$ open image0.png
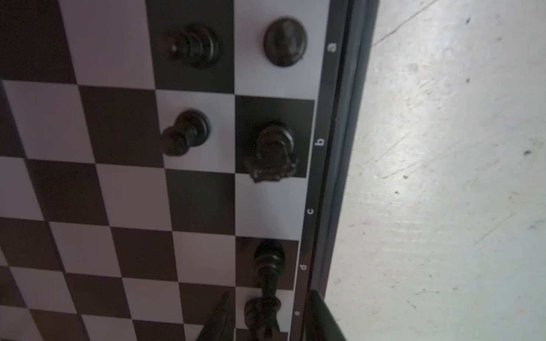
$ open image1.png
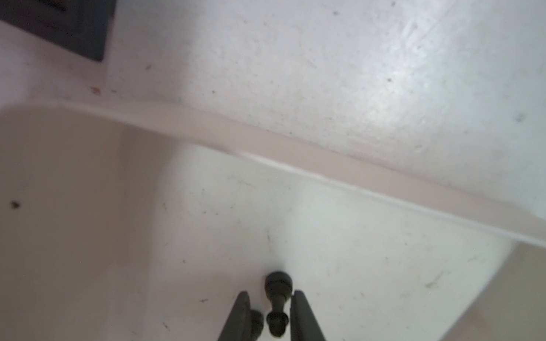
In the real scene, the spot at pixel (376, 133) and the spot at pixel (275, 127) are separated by 3.5 cm, point to point.
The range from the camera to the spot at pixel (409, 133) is 8.7 cm.
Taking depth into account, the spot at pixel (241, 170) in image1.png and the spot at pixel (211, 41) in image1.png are 4.1 cm apart.
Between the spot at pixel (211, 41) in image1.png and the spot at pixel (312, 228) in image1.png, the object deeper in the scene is the spot at pixel (312, 228) in image1.png.
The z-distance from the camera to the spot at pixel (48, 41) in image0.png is 7.9 cm.
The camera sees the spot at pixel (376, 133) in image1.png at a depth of 8.7 cm.
